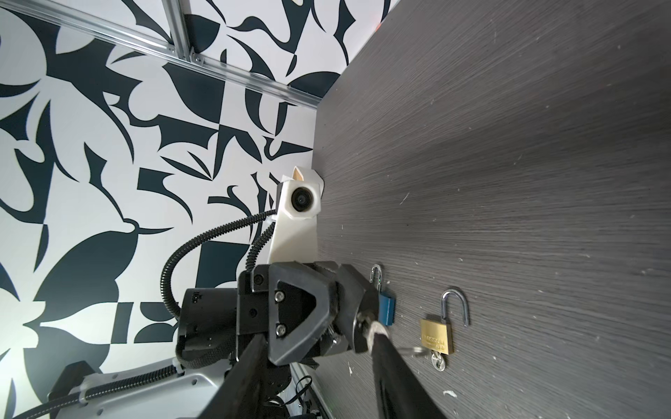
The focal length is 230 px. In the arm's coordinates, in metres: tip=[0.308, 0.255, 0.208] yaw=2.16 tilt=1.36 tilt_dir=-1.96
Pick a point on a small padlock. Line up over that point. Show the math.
Small padlock: at (388, 303)
Going straight down, the gripper lands at: (584, 343)
Error right in the image ≈ -0.183 m
Error up in the image ≈ 0.047 m
Image right, in the arm's axes = (cos(yaw), sin(yaw)) = (cos(2.16), sin(2.16)) = (-0.556, 0.831)
Image up, in the arm's axes = (-sin(yaw), cos(yaw)) = (-0.831, -0.556)
Move = error right × image right + error up × image up = -0.183 × (-0.556, 0.831) + 0.047 × (-0.831, -0.556) = (0.063, -0.178) m
Goal = tip + move = (0.308, 0.255) + (0.063, -0.178) = (0.371, 0.077) m
Distance to move = √(0.063² + (-0.178)²) = 0.189 m
Lined up to begin with (within 0.02 m)? 0.189 ≥ 0.02, so no
